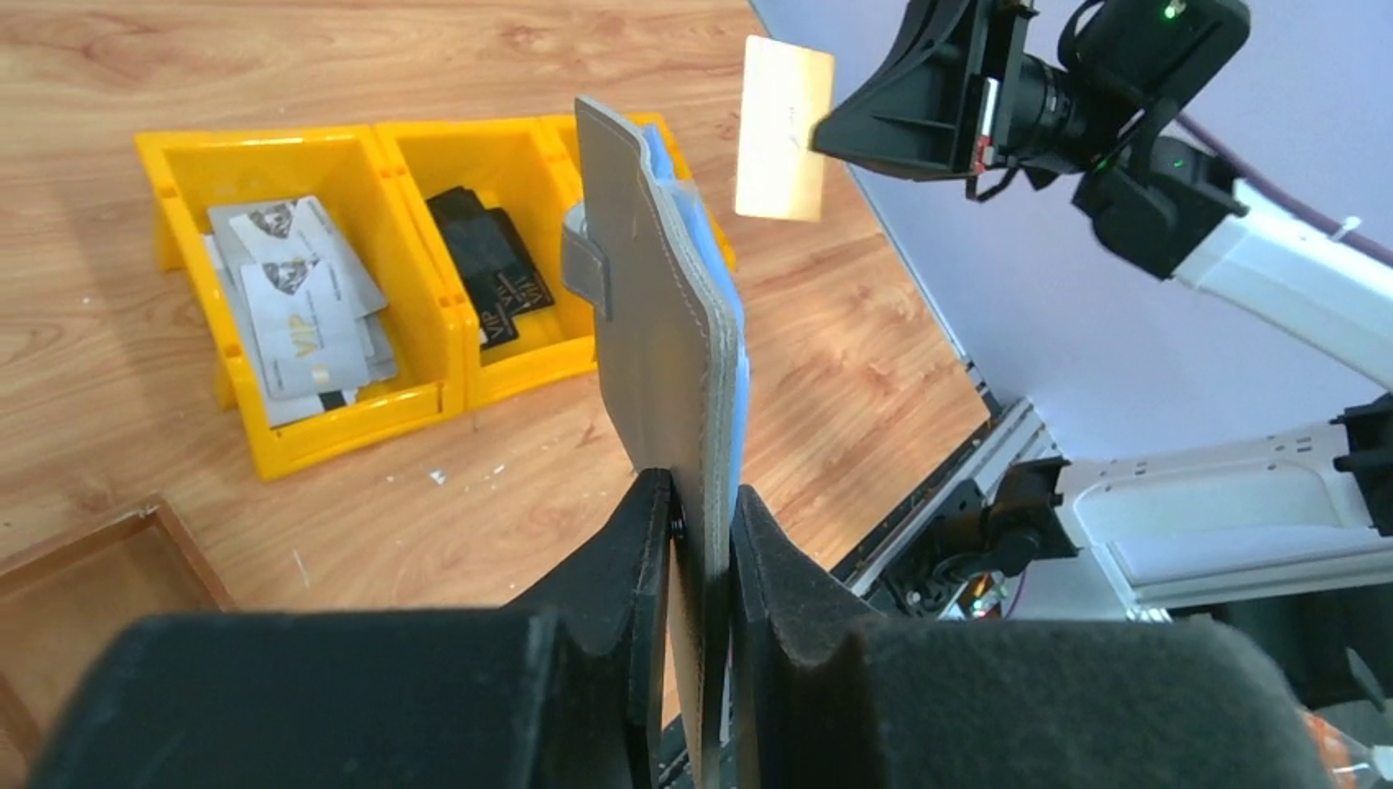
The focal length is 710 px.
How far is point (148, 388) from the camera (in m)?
0.383
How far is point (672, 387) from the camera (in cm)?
12.6
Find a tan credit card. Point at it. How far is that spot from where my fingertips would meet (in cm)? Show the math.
Where the fingertips would meet: pixel (705, 490), depth ≈ 14.9 cm
Tan credit card: pixel (786, 99), depth ≈ 35.1 cm
Ahead = object depth - fingertip depth = 35.1 - 14.9 = 20.2 cm
Right of the fingertips ≈ 3.9 cm
Down from the fingertips ≈ -16.9 cm
Straight-line distance = sqrt(ahead^2 + right^2 + down^2) = sqrt(20.2^2 + 3.9^2 + (-16.9)^2) = 26.6 cm
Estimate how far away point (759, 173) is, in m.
0.356
